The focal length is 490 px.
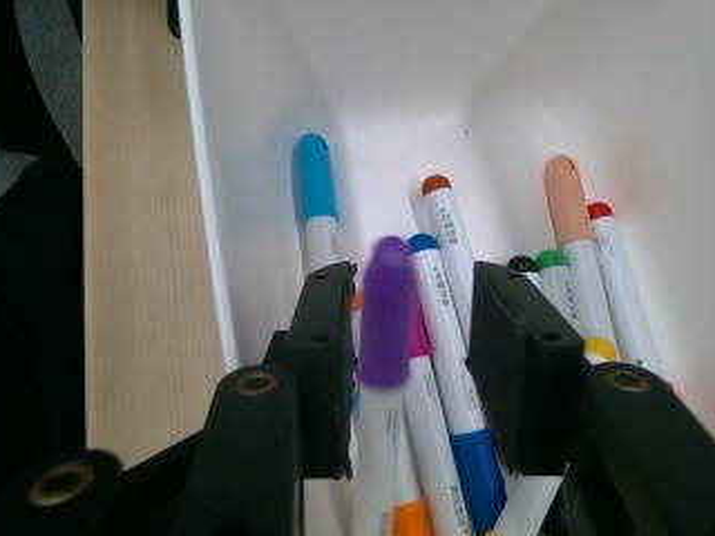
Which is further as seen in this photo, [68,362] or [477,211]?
[68,362]

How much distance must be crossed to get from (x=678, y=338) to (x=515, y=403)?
0.594 ft

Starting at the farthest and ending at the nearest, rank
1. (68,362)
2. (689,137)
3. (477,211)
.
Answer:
(68,362) → (477,211) → (689,137)

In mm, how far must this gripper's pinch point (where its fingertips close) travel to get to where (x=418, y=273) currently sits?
104

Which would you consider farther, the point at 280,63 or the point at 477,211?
the point at 477,211

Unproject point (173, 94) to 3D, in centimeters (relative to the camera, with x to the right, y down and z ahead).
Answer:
(-9.7, -9.2, 25.9)

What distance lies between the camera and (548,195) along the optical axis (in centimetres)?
23.7

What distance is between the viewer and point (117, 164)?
0.246m

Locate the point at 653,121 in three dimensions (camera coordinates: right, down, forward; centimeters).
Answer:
(12.9, -6.4, 20.6)

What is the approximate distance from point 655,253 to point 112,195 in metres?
0.261

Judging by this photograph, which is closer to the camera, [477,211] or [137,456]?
[137,456]

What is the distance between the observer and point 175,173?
0.246m

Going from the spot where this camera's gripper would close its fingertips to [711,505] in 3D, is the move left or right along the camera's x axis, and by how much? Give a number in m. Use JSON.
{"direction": "right", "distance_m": 0.024}

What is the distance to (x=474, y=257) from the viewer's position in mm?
235

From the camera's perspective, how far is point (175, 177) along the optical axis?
24.5cm

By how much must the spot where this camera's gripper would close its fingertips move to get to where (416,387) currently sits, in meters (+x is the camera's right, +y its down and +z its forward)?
(0.012, 0.041, 0.088)

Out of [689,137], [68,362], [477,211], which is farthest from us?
[68,362]

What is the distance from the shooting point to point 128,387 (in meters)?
0.215

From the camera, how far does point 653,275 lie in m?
0.222

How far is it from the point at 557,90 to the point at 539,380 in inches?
8.13

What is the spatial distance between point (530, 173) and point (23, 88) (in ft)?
1.198

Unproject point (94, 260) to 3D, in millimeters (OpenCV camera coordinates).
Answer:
(-123, -4, 231)

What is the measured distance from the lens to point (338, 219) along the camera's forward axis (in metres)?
0.224

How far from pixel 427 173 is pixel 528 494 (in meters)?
0.152

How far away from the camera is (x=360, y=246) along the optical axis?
234 mm

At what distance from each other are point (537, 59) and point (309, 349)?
0.685 feet

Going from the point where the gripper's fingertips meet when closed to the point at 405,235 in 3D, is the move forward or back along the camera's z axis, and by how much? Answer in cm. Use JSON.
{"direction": "forward", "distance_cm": 12.5}
